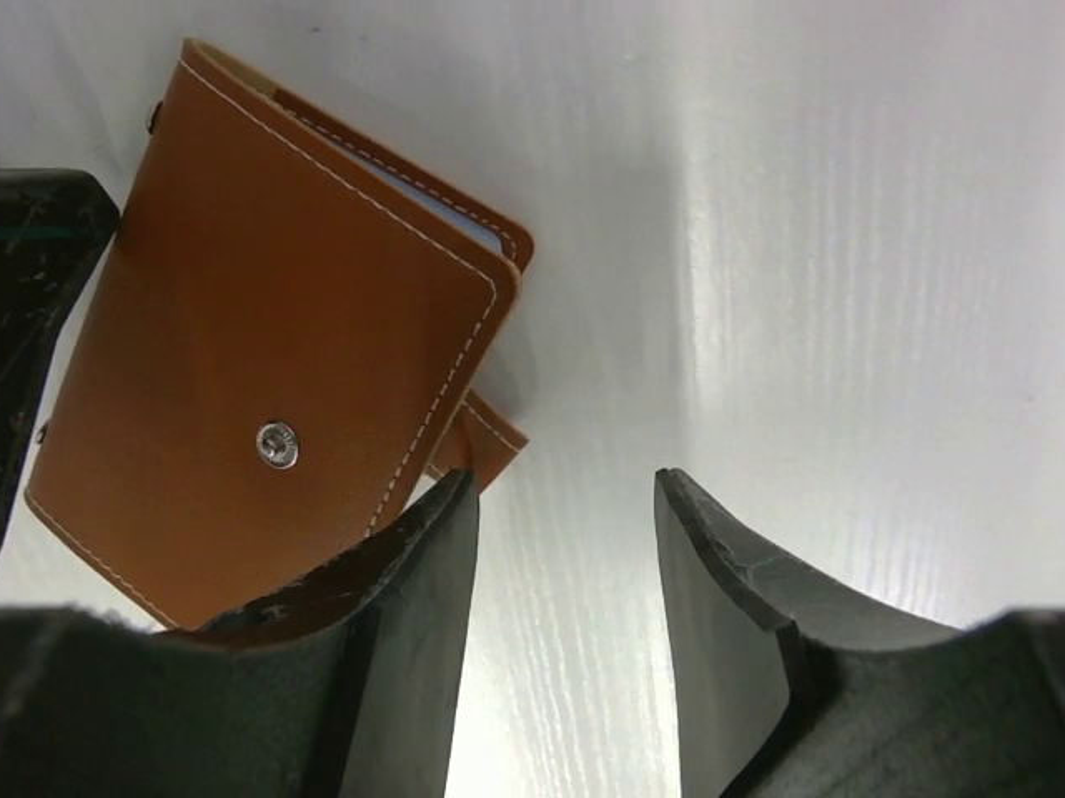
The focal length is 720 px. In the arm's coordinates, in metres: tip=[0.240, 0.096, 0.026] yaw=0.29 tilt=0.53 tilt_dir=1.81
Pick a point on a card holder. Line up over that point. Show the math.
Card holder: at (303, 300)
Going straight down, the gripper lands at: (562, 440)
Error right in the image ≈ -0.047 m
Error up in the image ≈ 0.040 m
Image right, in the arm's axes = (cos(yaw), sin(yaw)) = (cos(0.29), sin(0.29)) = (0.958, 0.286)
Image up, in the arm's axes = (-sin(yaw), cos(yaw)) = (-0.286, 0.958)
Move = error right * image right + error up * image up = -0.047 * (0.958, 0.286) + 0.040 * (-0.286, 0.958) = (-0.056, 0.025) m
Goal = tip + move = (0.240, 0.096) + (-0.056, 0.025) = (0.184, 0.121) m
Length of the move = sqrt((-0.056)^2 + 0.025^2) = 0.061 m
Already lined up (within 0.02 m)? 0.061 >= 0.02, so no
